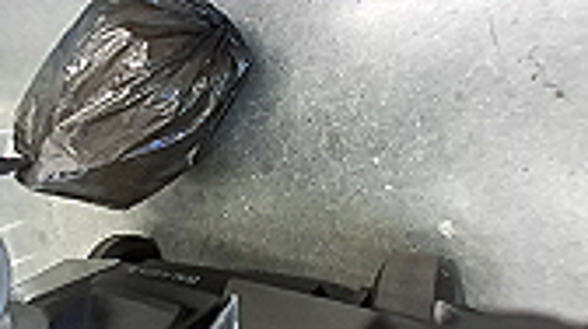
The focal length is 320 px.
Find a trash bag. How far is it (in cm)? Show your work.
Location: (138, 82)
Edges: (52, 56), (202, 146)
Span in pixels = √((202 - 52)² + (146 - 56)²) = 175 px
Physical span ≈ 21.0 cm
Distance = focal length × physical span / span in pixels = 320 × 21.0 / 175 = 38.4 cm
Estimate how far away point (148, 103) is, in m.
0.367
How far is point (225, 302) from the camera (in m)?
0.118
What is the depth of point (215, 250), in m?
0.594
